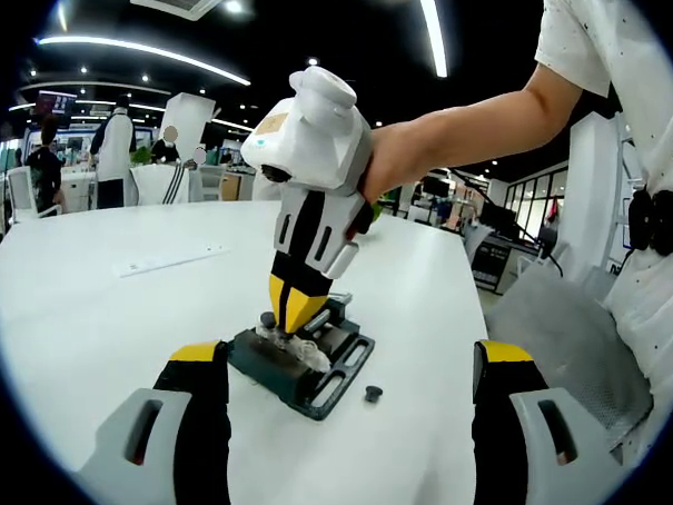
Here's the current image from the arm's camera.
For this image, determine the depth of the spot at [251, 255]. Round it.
The spot at [251, 255] sits about 54 cm away.
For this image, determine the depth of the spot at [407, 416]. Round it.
The spot at [407, 416] sits about 19 cm away.
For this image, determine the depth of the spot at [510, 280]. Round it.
The spot at [510, 280] sits about 251 cm away.
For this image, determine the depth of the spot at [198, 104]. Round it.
The spot at [198, 104] sits about 434 cm away.
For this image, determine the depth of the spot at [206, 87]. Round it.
The spot at [206, 87] sits about 398 cm away.
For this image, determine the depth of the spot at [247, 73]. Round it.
The spot at [247, 73] sits about 349 cm away.
